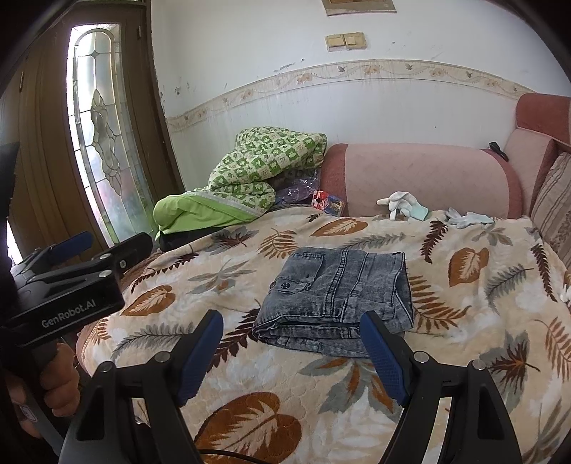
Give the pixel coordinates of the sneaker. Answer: I can't find the sneaker in this picture.
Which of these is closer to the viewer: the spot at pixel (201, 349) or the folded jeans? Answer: the spot at pixel (201, 349)
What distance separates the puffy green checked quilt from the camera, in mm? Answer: roughly 704mm
